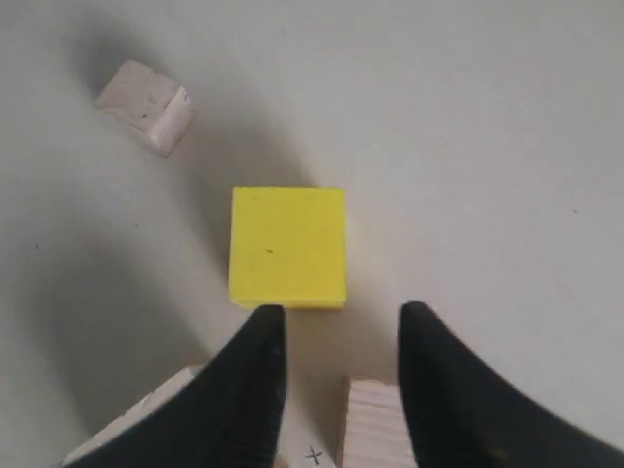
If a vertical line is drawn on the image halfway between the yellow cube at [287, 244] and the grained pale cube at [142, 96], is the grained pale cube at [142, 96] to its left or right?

left

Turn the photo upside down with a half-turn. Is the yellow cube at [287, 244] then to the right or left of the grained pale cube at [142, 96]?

left

